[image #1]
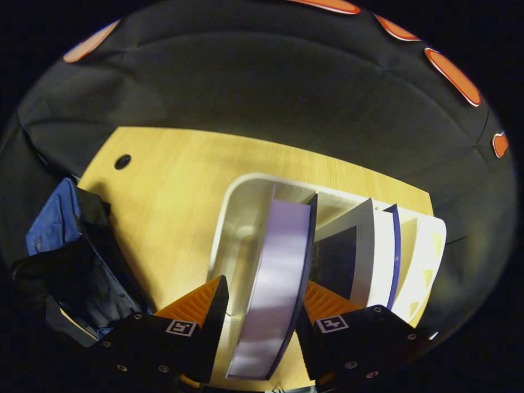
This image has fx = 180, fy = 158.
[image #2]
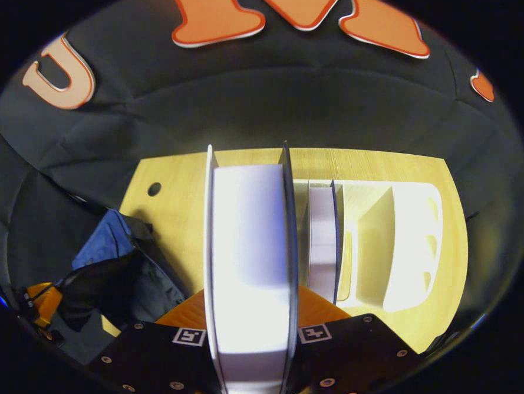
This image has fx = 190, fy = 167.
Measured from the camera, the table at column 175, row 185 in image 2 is 53.5 centimetres away.
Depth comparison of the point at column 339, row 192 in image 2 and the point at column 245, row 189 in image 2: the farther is the point at column 339, row 192 in image 2.
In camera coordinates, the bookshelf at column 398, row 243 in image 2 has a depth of 22.7 centimetres.
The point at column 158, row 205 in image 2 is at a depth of 51.5 centimetres.
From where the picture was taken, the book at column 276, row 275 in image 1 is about 10.3 centimetres away.
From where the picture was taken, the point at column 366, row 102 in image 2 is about 25.2 centimetres away.
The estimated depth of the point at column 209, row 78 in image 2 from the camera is 22.8 centimetres.
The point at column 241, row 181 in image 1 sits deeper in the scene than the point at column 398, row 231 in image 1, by 7.1 centimetres.
